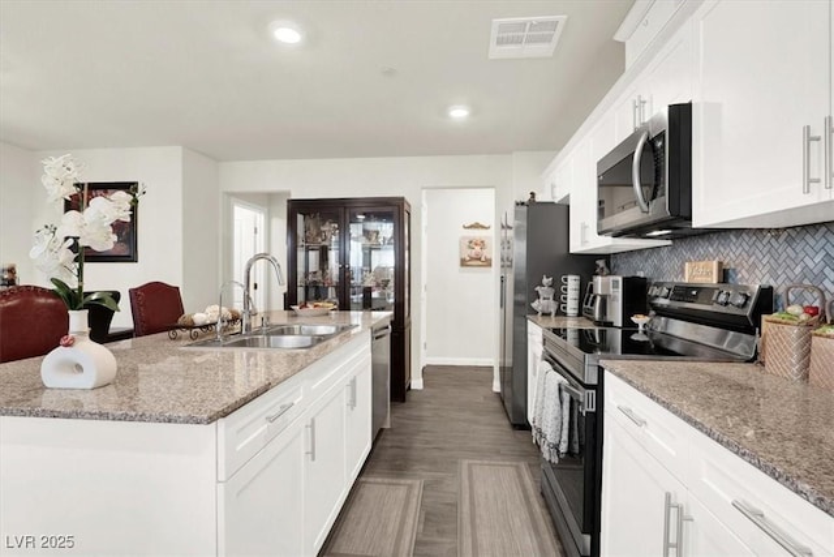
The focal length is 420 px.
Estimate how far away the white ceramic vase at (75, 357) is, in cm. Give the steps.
Endpoints: (78, 310), (78, 389)
Real span ≈ 21.0 cm
Span in the image = 389 - 310 = 79 px
Depth = focal length × real span / span in the image = 420 × 21.0 / 79 = 111.6 cm
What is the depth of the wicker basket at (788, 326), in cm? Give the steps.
Endpoints: (803, 283), (777, 375)
Real span ≈ 28.8 cm
Span in the image = √((803 - 777)² + (375 - 283)²) = 96 px
Depth = focal length × real span / span in the image = 420 × 28.8 / 96 = 126.0 cm
